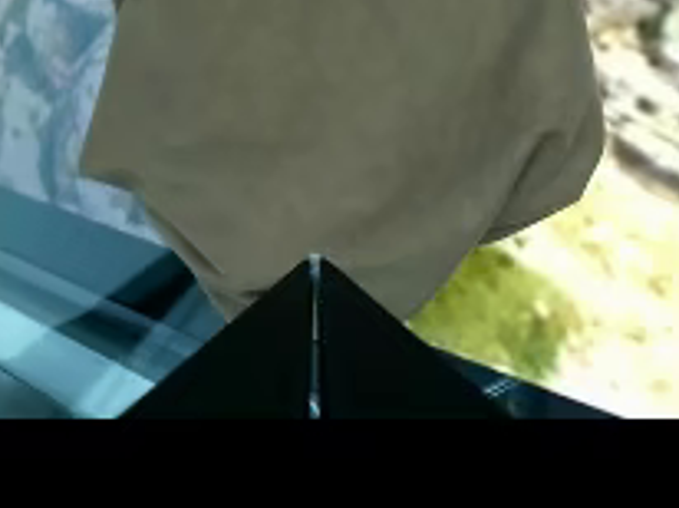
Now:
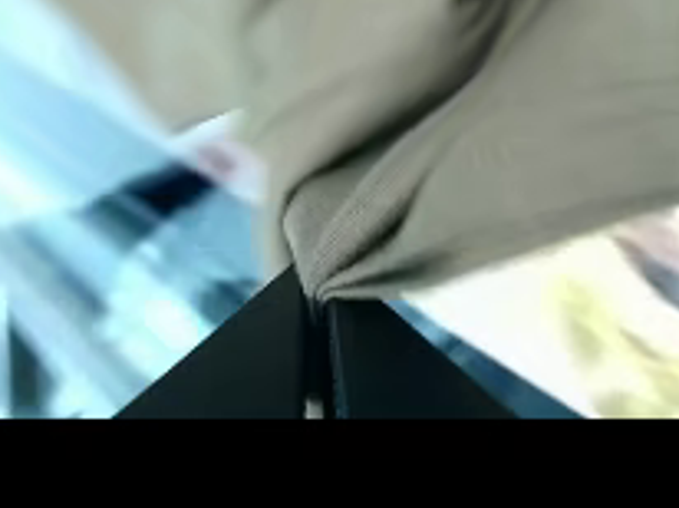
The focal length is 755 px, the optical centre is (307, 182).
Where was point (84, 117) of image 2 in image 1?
[43, 221]
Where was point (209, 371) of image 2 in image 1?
on the gripper
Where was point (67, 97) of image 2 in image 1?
[25, 203]
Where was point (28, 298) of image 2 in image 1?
out of view
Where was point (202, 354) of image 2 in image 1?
on the gripper
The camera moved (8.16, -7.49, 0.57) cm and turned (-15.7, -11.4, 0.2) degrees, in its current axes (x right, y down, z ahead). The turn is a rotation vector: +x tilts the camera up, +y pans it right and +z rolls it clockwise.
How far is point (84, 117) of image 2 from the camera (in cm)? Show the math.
Match in image 1: (43, 221)
Lens distortion: small
With the camera's turn undone = (43, 221) rotated by (15.7, 11.4, -0.2) degrees = (199, 14)
Disparity in x = 199 − 84 = 115 px
Pixels from centre = 199 − 307 = -108 px
Depth = (focal length × move right − pixels from centre × move ahead) / disparity = (755 × 8.16 − (-108) × 0.57) / 115 = (6160.8 − (-61.56)) / 115 = 6222.36 / 115 = 54.1 cm
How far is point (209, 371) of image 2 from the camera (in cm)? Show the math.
Match in image 1: it moves with the camera, so can't triangulate
Depth by eye ≈ 13.6 cm
